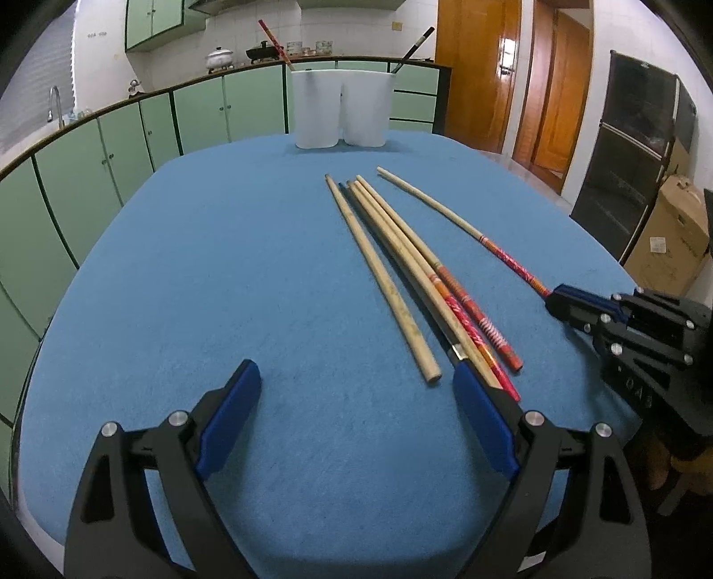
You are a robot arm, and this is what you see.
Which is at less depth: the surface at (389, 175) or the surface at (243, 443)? The surface at (243, 443)
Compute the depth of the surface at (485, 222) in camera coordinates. 226 millimeters
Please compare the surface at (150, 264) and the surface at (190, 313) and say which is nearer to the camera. The surface at (190, 313)
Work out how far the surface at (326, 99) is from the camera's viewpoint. 313 millimeters
